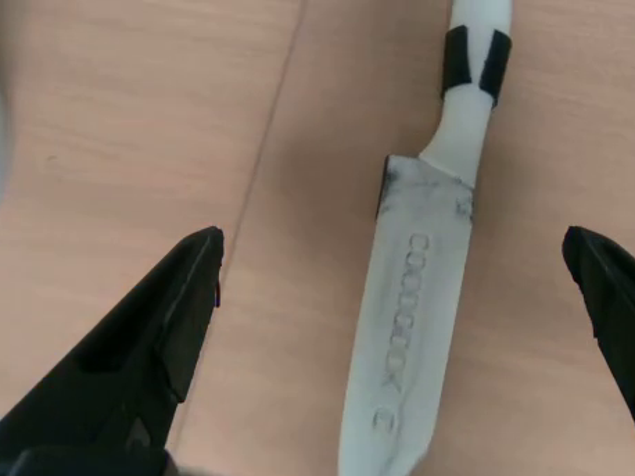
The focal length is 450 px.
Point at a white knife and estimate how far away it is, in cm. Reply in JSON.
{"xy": [424, 214], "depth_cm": 19.6}
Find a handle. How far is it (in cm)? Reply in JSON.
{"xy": [477, 39], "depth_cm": 20.6}
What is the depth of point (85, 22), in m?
0.23
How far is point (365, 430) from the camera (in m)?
0.19
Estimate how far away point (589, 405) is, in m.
0.20
